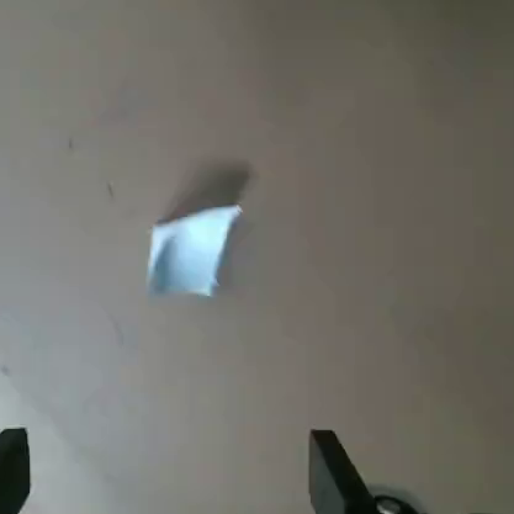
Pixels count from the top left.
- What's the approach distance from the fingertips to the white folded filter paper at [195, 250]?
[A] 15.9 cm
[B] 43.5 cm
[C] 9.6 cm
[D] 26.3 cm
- A
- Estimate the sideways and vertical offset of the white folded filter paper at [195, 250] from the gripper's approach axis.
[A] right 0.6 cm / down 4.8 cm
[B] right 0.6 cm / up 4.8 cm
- B
